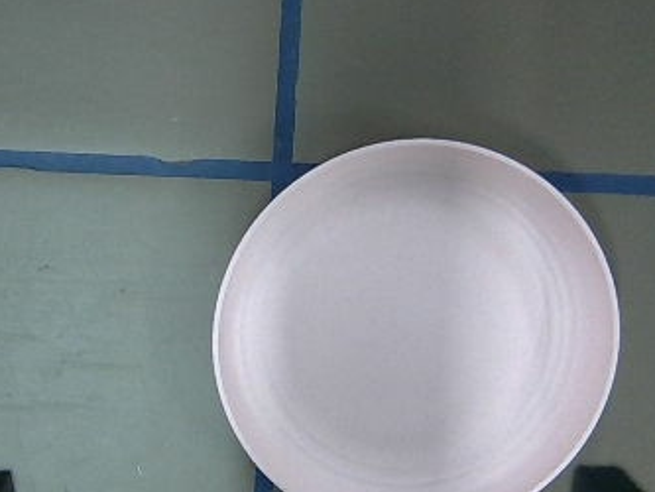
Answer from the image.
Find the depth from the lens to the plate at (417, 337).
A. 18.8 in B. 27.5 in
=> A.
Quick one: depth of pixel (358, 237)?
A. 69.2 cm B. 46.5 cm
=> B.
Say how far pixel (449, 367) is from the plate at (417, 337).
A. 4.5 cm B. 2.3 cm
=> B.
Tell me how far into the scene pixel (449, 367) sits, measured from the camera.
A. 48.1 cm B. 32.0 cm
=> A.
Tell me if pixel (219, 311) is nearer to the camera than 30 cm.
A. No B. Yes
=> A.
